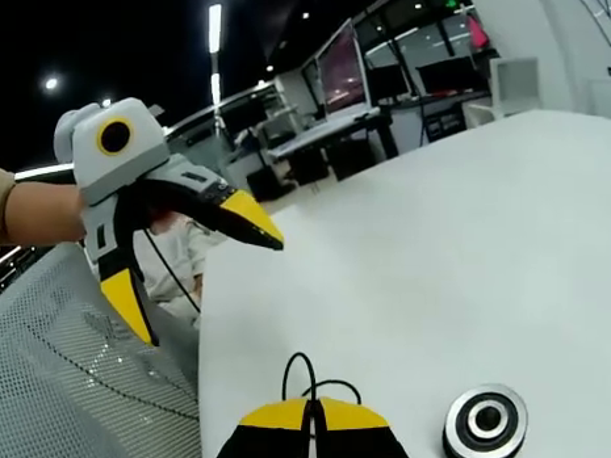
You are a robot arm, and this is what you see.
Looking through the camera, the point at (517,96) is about 118.4 centimeters away.
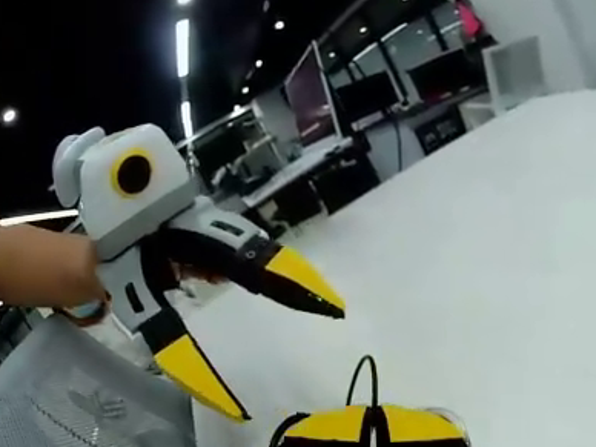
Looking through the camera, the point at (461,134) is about 189.5 centimeters away.
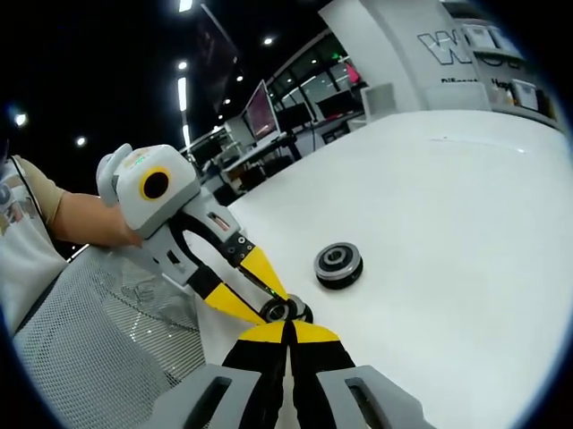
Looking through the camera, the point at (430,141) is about 31.5 centimeters away.
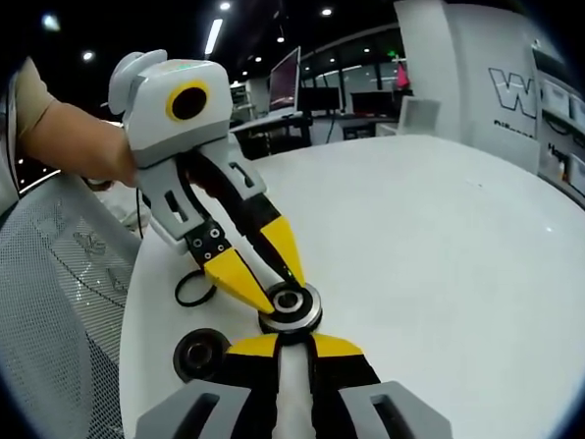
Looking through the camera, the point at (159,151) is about 10.7 centimeters away.
